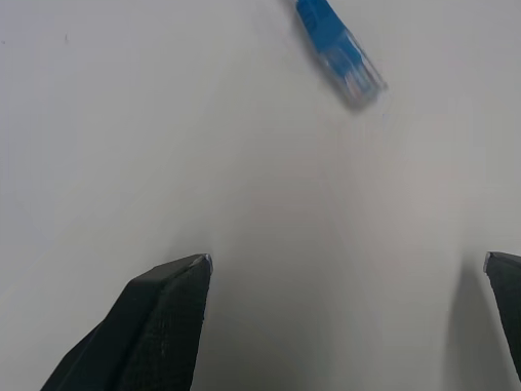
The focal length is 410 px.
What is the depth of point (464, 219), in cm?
11.5
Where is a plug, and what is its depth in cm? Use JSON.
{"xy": [350, 74], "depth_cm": 12.2}
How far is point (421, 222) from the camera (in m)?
0.11
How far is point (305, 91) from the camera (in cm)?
12.1
